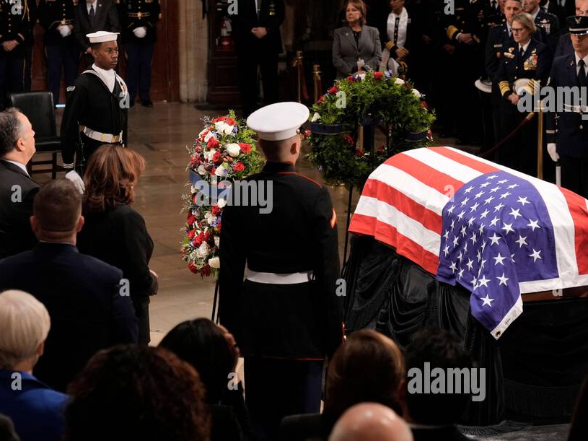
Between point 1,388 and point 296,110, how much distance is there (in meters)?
3.11

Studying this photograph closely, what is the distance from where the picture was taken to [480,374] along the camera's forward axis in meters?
11.5

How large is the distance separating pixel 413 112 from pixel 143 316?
4.79 metres

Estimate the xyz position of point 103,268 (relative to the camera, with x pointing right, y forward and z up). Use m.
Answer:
(-0.68, 8.86, -0.17)

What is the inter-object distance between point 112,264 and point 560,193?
2.62 meters

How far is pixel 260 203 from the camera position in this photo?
378 inches

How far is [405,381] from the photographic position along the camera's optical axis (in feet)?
21.4

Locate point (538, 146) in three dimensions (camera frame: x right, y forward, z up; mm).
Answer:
(1986, 20212, 604)

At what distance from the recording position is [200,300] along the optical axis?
1627cm

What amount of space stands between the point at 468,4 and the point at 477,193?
15398 millimetres

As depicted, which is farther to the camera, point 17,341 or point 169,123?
point 169,123

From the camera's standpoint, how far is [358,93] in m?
15.0

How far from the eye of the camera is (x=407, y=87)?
15164mm

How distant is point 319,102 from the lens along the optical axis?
1550 centimetres

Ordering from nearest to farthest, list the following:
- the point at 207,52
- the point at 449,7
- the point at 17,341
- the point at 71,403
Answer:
the point at 71,403 < the point at 17,341 < the point at 449,7 < the point at 207,52

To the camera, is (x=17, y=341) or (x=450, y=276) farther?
(x=450, y=276)

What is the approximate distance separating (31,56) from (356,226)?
16.9 meters

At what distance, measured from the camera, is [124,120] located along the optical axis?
17.3 metres

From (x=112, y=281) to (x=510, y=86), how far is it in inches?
494

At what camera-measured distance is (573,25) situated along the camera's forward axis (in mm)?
18059

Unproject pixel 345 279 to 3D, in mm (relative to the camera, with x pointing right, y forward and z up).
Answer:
(301, 14386, -343)

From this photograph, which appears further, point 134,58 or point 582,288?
point 134,58

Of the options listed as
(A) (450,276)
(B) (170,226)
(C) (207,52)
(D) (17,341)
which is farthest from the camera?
(C) (207,52)
